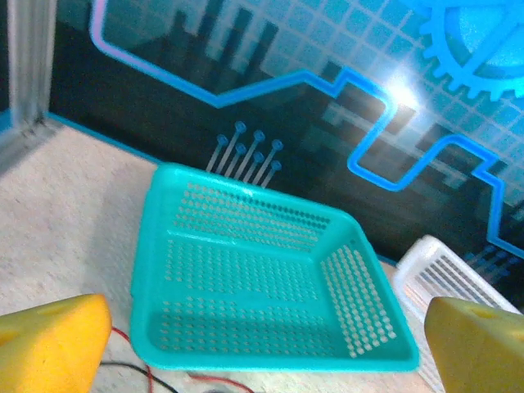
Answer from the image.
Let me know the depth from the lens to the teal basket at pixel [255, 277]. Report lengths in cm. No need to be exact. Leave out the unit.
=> 50
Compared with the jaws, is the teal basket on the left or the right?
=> left
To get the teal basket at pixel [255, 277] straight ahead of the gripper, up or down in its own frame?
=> down
